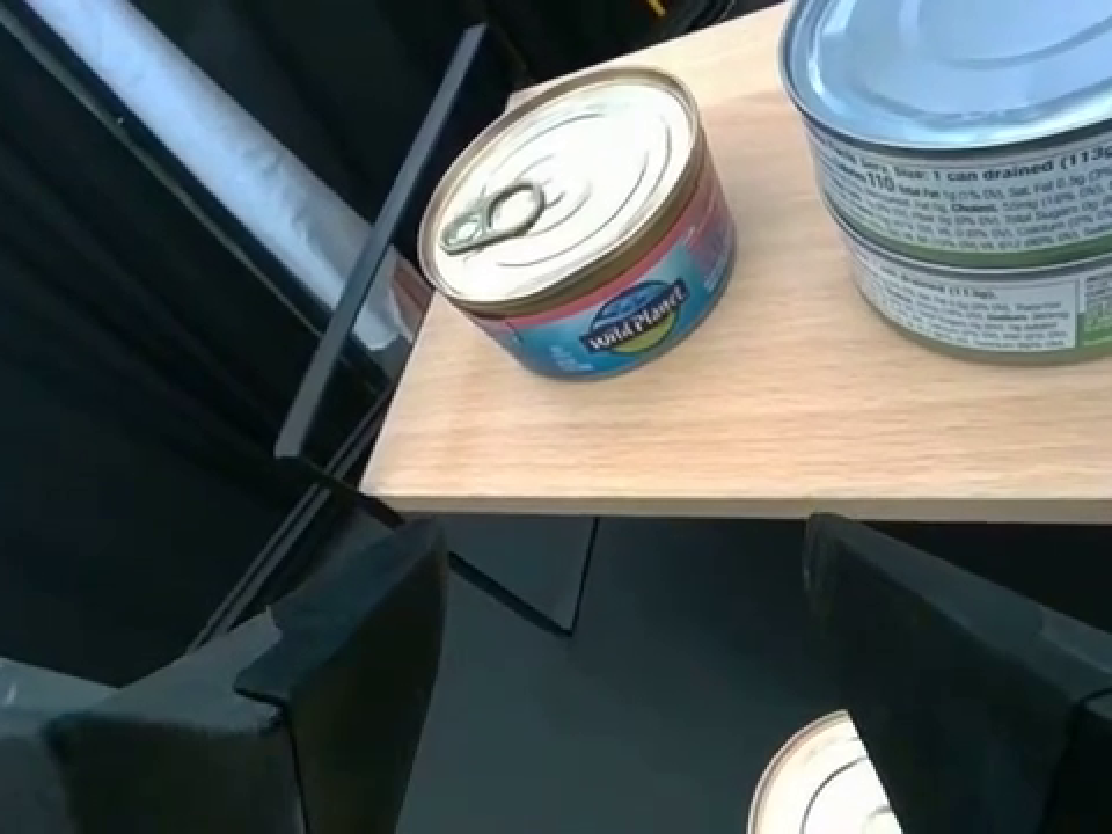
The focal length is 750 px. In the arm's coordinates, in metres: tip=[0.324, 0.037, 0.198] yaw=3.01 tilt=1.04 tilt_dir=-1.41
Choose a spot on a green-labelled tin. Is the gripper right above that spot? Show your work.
Green-labelled tin: pixel (1048, 313)
Spot straight below the gripper: (825, 777)
Offset right in the image ~ 0.076 m
Offset up in the image ~ 0.052 m
Image right, in the arm's axes = (cos(yaw), sin(yaw)) = (cos(3.01), sin(3.01)) = (-0.991, 0.131)
Image up, in the arm's axes = (-sin(yaw), cos(yaw)) = (-0.131, -0.991)
Move = offset right * image right + offset up * image up = 0.076 * (-0.991, 0.131) + 0.052 * (-0.131, -0.991) = (-0.082, -0.042) m
Target = tip + move = (0.324, 0.037) + (-0.082, -0.042) = (0.242, -0.005) m
Distance to move = sqrt((-0.082)**2 + (-0.042)**2) = 0.092 m
Lined up (within 0.02 m)? 0.092 >= 0.02, so no
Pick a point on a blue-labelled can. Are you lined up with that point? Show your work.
Blue-labelled can: pixel (575, 232)
Spot straight below the gripper: (825, 777)
Offset right in the image ~ -0.014 m
Offset up in the image ~ 0.100 m
Image right, in the arm's axes = (cos(yaw), sin(yaw)) = (cos(3.01), sin(3.01)) = (-0.991, 0.131)
Image up, in the arm's axes = (-sin(yaw), cos(yaw)) = (-0.131, -0.991)
Move = offset right * image right + offset up * image up = -0.014 * (-0.991, 0.131) + 0.100 * (-0.131, -0.991) = (0.001, -0.101) m
Target = tip + move = (0.324, 0.037) + (0.001, -0.101) = (0.325, -0.064) m
Distance to move = sqrt(0.001**2 + (-0.101)**2) = 0.101 m
Lined up (within 0.02 m)? 0.101 >= 0.02, so no
